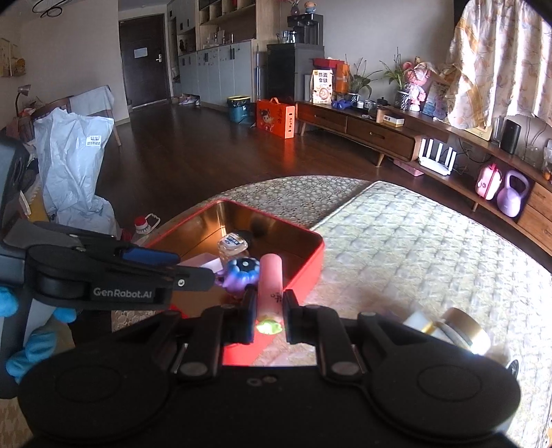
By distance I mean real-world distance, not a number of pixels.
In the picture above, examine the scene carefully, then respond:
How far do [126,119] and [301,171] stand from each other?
3.290 m

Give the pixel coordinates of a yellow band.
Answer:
(427,327)

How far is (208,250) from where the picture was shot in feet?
1.273

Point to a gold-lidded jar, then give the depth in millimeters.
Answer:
(464, 333), 193 millimeters

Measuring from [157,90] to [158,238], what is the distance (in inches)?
212.11

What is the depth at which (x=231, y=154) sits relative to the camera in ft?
6.571

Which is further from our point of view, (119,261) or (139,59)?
(139,59)

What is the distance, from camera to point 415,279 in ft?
1.106

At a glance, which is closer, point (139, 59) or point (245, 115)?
point (245, 115)

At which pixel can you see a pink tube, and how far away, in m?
[272, 283], 0.147 m

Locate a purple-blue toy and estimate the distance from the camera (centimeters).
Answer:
[242, 272], 28.1 centimeters

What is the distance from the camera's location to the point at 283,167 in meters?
1.794

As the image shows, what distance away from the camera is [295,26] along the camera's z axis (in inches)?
75.45

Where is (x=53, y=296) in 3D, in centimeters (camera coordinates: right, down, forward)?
(-10.2, 2.9, 8.6)

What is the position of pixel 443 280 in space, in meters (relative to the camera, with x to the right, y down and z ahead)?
(0.268, 0.071, 0.329)

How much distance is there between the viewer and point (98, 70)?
2578 millimetres

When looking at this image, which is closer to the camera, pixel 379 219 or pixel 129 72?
pixel 379 219

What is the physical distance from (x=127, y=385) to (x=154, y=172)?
2.059 m

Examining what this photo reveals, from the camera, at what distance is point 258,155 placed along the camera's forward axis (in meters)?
1.977

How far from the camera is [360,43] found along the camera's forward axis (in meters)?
1.638

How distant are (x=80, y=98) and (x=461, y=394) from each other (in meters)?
3.003
